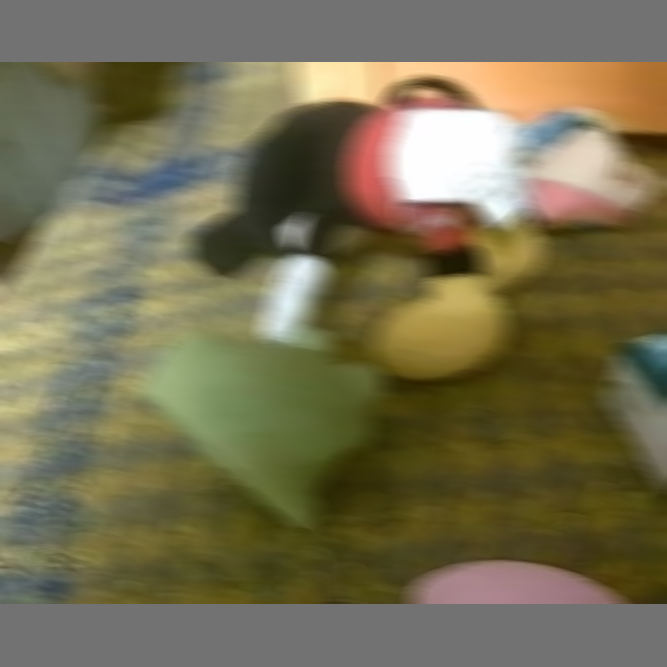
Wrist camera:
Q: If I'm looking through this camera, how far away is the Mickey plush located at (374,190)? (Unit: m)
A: 0.173 meters.
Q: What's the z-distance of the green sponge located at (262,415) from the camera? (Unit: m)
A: 0.134 meters.
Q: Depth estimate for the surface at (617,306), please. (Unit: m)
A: 0.196 meters.
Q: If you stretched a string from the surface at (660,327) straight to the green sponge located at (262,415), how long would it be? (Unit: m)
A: 0.133 meters.
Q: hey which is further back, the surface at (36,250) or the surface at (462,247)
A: The surface at (36,250).
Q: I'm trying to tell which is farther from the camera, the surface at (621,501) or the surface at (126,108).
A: The surface at (126,108).
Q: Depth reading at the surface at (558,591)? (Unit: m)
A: 0.103 meters.
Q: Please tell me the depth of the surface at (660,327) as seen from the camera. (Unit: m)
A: 0.186 meters.
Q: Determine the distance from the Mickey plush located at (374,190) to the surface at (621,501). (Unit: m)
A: 0.107 meters.
